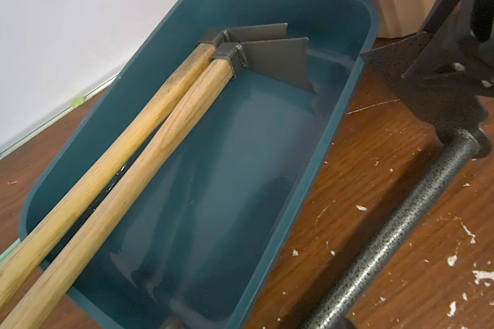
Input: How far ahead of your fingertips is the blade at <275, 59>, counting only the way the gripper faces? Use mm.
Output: approx. 302mm
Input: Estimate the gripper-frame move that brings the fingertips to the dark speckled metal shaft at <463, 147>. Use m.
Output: right by 0.170m, down by 0.028m and forward by 0.165m
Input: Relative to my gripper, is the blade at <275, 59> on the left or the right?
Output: right
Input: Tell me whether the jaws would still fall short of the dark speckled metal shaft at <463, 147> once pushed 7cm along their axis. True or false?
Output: true
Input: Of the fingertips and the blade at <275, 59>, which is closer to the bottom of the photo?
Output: the fingertips
